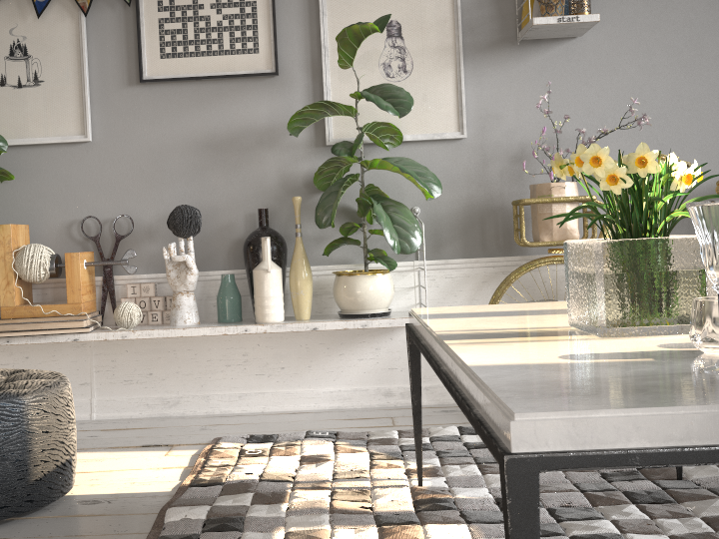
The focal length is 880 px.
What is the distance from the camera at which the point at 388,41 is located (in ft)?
11.9

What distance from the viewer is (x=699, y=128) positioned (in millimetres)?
3688

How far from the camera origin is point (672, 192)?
5.43 feet

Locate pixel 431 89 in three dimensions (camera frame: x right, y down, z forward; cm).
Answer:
(30, -74, 364)

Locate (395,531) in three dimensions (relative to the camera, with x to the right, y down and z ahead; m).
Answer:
(0.08, 0.61, 2.07)

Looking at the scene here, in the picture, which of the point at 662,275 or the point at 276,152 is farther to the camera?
the point at 276,152

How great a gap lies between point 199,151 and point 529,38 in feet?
4.71

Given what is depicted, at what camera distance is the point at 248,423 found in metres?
3.45

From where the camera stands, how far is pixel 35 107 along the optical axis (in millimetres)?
3602

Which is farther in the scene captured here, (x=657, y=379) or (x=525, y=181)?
(x=525, y=181)

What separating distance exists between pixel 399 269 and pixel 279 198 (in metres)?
0.58

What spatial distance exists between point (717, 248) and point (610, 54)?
2.69 meters

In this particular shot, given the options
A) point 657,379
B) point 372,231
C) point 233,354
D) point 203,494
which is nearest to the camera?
point 657,379

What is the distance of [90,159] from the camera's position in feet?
11.9

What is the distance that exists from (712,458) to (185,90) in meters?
3.03

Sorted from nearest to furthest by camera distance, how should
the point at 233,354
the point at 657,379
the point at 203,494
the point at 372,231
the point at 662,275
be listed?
1. the point at 657,379
2. the point at 662,275
3. the point at 203,494
4. the point at 372,231
5. the point at 233,354

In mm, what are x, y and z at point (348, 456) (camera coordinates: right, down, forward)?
(-37, 586, 2785)

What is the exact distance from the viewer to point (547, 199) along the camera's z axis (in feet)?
11.2

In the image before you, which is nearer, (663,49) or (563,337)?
(563,337)

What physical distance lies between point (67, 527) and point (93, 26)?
220 centimetres

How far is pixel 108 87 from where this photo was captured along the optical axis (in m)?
3.63

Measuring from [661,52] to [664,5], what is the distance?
0.63 feet

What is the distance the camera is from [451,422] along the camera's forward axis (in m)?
3.33
